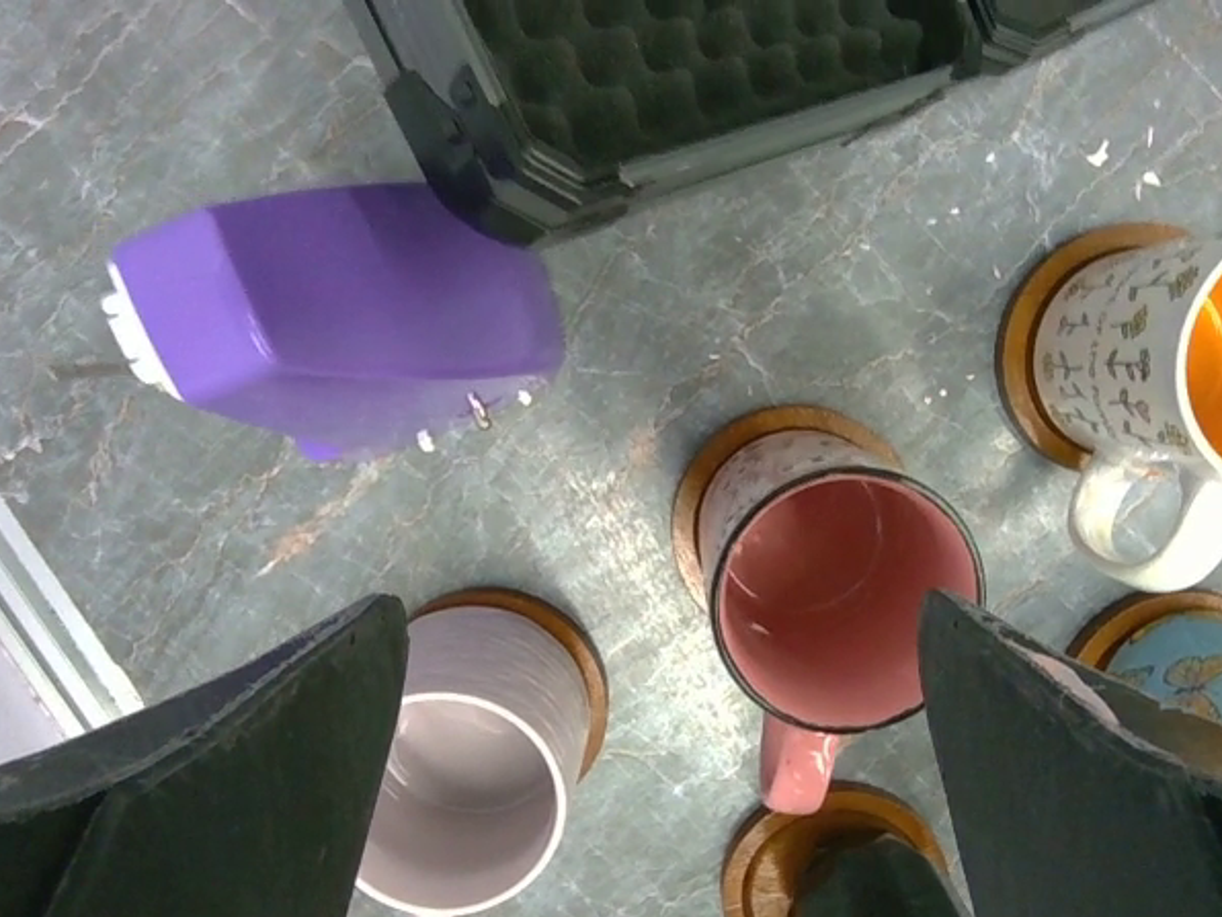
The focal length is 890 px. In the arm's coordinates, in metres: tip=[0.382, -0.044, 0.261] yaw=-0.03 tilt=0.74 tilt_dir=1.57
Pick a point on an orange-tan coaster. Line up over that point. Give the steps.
Orange-tan coaster: pixel (1036, 429)
Where the gripper would land: (677, 457)
Error right in the picture: about 0.156 m
Error up in the picture: about 0.012 m
Picture right, in the arm's axes = (cos(yaw), sin(yaw)) = (cos(-0.03), sin(-0.03)) = (1.000, -0.030)
Picture up, in the arm's axes = (-sin(yaw), cos(yaw)) = (0.030, 1.000)
Move = error right * picture right + error up * picture up = 0.156 * (1.000, -0.030) + 0.012 * (0.030, 1.000) = (0.156, 0.007) m
Target = tip + move = (0.382, -0.044) + (0.156, 0.007) = (0.538, -0.037) m
Distance to move = sqrt(0.156^2 + 0.007^2) = 0.156 m
Lined up before the move (within 0.02 m)? 0.156 >= 0.02, so no
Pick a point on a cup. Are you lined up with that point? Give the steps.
Cup: pixel (464, 780)
Where the gripper would land: (677, 457)
Error right in the picture: about -0.099 m
Error up in the picture: about -0.147 m
Picture right, in the arm's axes = (cos(yaw), sin(yaw)) = (cos(-0.03), sin(-0.03)) = (1.000, -0.030)
Picture up, in the arm's axes = (-sin(yaw), cos(yaw)) = (0.030, 1.000)
Move = error right * picture right + error up * picture up = -0.099 * (1.000, -0.030) + (-0.147) * (0.030, 1.000) = (-0.103, -0.144) m
Target = tip + move = (0.382, -0.044) + (-0.103, -0.144) = (0.279, -0.188) m
Distance to move = sqrt((-0.103)^2 + (-0.144)^2) = 0.177 m
Lined up (within 0.02 m)? 0.177 >= 0.02, so no
